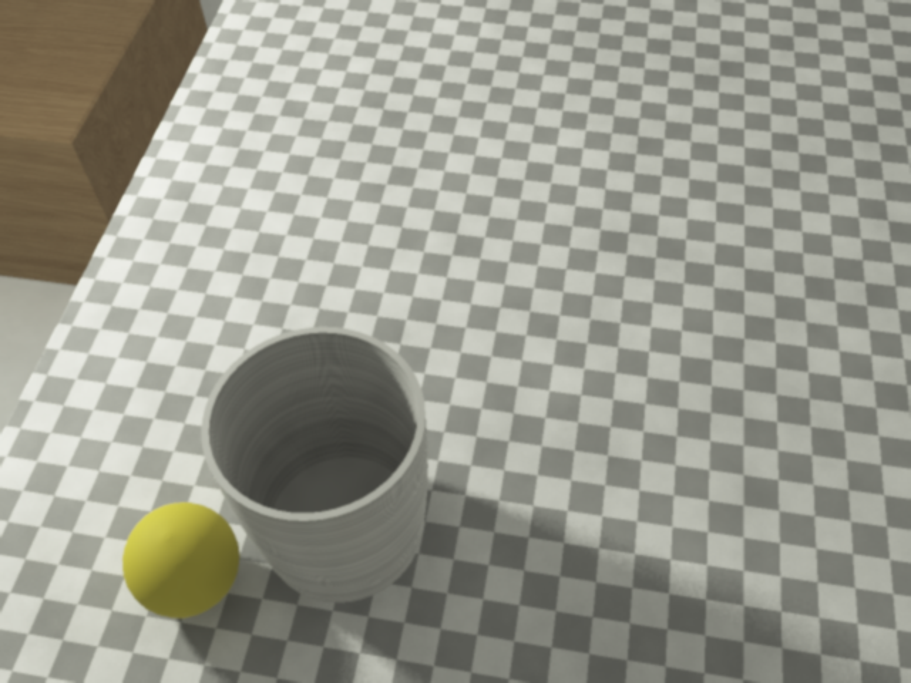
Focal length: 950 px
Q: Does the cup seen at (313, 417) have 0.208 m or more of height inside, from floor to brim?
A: no
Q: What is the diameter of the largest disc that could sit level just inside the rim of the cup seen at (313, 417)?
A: about 0.093 m
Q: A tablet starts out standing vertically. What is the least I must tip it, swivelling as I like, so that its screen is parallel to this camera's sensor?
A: about 55 degrees
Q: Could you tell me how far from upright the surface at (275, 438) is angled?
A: about 4 degrees
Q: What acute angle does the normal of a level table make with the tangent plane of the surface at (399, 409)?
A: about 2 degrees
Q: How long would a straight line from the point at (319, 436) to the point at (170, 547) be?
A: about 0.102 m
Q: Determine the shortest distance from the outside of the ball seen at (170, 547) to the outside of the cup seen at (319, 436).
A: about 0.007 m
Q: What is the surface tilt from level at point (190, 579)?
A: about 50 degrees
